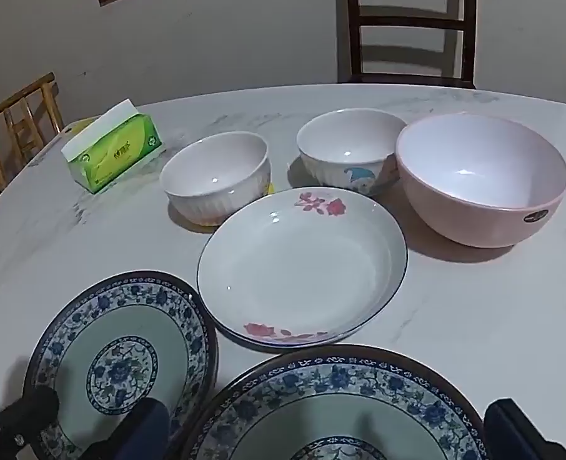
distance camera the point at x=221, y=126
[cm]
59

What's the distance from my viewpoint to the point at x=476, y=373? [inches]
9

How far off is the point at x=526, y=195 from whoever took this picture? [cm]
31

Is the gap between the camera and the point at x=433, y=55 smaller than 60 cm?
No

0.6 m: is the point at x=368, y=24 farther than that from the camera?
Yes

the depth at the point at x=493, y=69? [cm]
101

